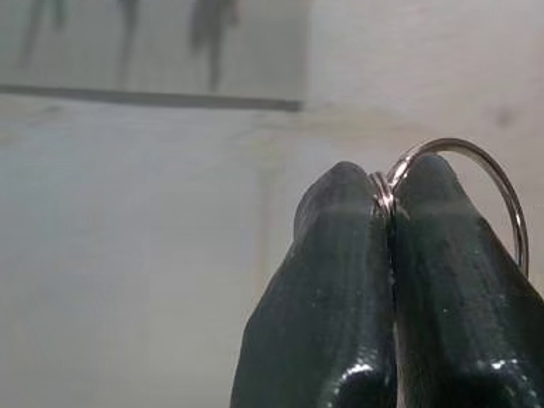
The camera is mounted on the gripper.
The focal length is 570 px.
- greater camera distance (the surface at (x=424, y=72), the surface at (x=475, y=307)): The surface at (x=424, y=72)
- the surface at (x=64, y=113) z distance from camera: 49 centimetres
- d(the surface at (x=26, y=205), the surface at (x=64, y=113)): 9 centimetres
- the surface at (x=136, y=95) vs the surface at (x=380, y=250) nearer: The surface at (x=380, y=250)
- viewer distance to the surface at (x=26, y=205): 52 centimetres
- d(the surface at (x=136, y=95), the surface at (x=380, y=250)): 43 centimetres
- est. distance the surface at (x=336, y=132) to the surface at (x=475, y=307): 44 centimetres
